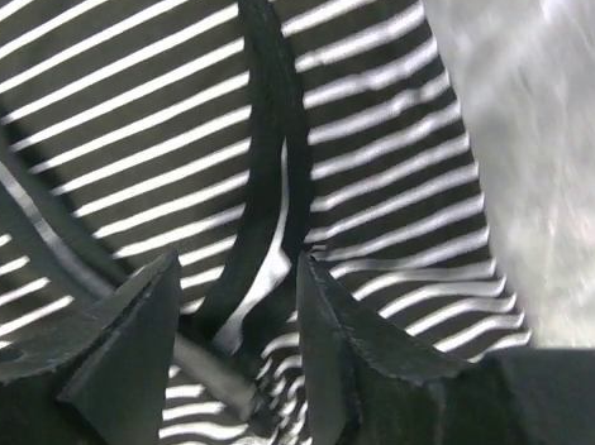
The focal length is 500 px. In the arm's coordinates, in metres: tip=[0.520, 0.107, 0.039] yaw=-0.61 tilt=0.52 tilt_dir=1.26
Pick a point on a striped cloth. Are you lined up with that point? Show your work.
Striped cloth: at (101, 34)
Spot straight below the gripper: (247, 240)
Gap right in the picture ≈ -0.042 m
Gap up in the picture ≈ 0.064 m
Picture right, in the arm's axes = (cos(yaw), sin(yaw)) = (cos(-0.61), sin(-0.61)) = (0.820, -0.573)
Picture up, in the arm's axes = (-sin(yaw), cos(yaw)) = (0.573, 0.820)
Move = gap right * picture right + gap up * picture up = -0.042 * (0.820, -0.573) + 0.064 * (0.573, 0.820) = (0.002, 0.077) m
Target = tip + move = (0.520, 0.107) + (0.002, 0.077) = (0.522, 0.184) m
Distance to move = sqrt(0.002^2 + 0.077^2) = 0.077 m
Lined up (within 0.02 m)? 0.077 >= 0.02, so no
